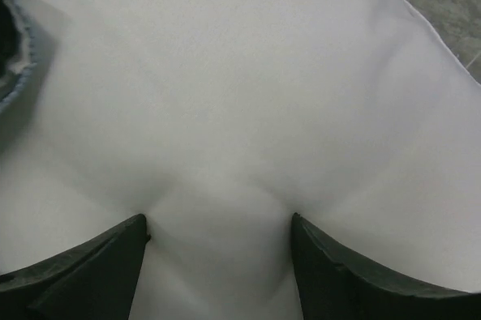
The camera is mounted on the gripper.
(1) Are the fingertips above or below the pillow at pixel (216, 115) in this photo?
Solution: Below.
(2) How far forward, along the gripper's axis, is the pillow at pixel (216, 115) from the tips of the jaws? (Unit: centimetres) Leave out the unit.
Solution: 4.0
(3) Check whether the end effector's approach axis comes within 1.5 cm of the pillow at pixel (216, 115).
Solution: No.
